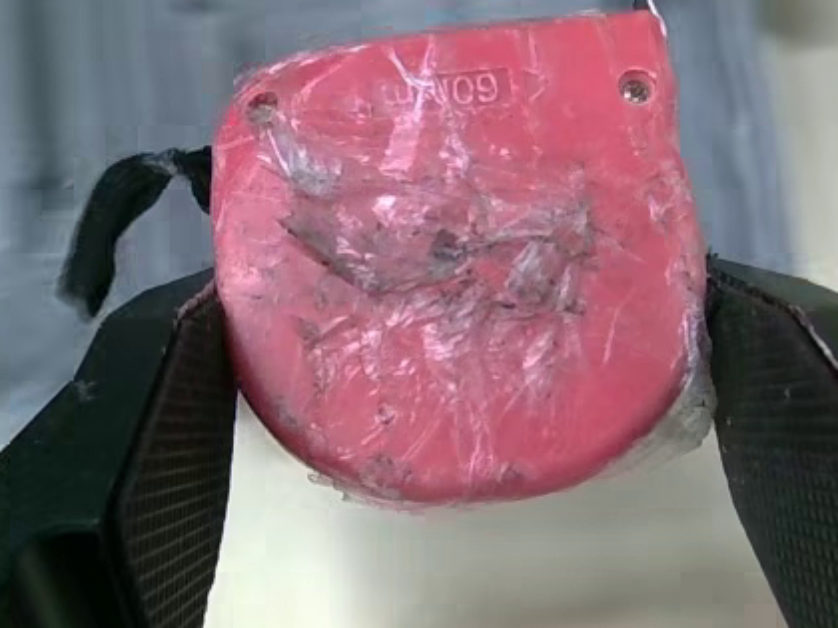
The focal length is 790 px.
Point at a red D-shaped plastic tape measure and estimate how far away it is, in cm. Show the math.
Location: (461, 250)
Opposite edges: (223, 295), (698, 238)
Size in pixels = sqrt((698 - 223)**2 + (295 - 238)**2) = 478 px
True size ~ 5.5 cm
Depth = focal length * true size / size in pixels = 790 * 5.5 / 478 = 9.1 cm
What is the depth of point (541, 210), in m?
0.090
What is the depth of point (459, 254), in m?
0.090
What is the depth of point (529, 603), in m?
0.164
